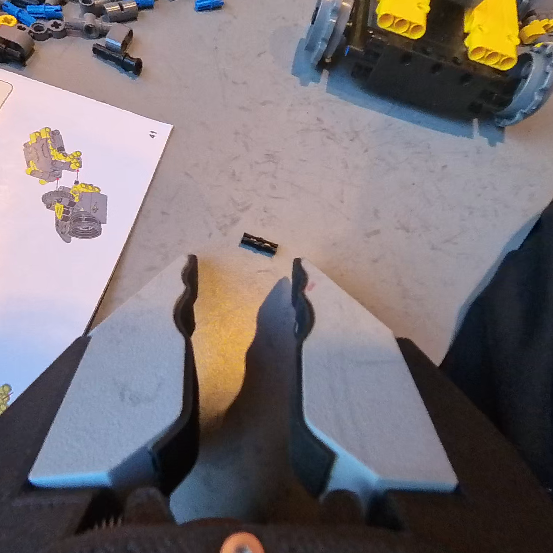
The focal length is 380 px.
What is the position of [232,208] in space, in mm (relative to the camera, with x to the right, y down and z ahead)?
(-21, -30, 171)

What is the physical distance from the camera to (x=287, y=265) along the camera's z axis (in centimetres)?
16.8

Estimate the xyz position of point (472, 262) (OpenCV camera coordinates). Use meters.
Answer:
(0.096, -0.006, 0.195)

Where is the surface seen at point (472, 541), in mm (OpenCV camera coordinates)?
(28, 39, 56)

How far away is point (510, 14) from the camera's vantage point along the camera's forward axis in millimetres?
211

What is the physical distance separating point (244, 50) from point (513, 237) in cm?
17.4

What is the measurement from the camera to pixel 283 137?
7.65 inches

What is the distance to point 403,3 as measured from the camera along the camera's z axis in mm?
191

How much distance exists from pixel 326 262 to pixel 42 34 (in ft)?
0.565

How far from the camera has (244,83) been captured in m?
0.201

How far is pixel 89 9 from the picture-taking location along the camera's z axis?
0.609 feet

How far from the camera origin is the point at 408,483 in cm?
6.3

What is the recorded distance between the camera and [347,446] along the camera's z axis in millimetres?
68

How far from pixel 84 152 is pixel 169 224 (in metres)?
0.050

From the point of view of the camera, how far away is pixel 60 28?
0.586ft
